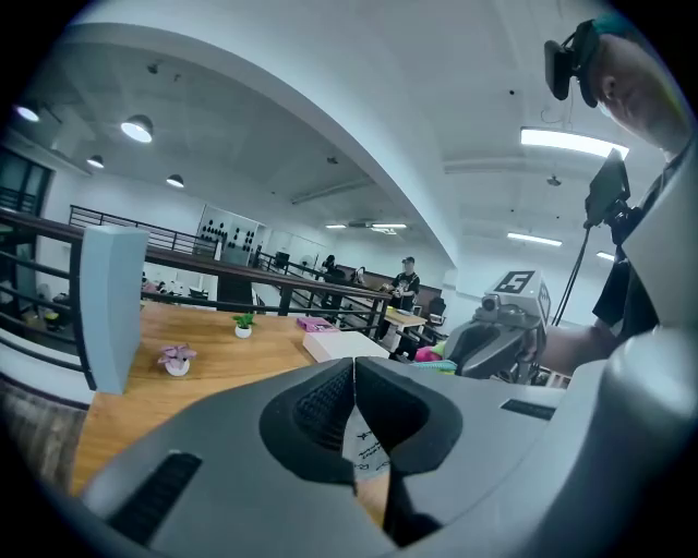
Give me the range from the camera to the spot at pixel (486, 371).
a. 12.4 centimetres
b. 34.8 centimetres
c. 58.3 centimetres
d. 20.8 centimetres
a
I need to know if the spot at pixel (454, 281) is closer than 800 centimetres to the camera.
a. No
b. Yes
b
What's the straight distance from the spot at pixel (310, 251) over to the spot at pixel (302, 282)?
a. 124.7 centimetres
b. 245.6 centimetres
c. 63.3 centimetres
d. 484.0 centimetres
d
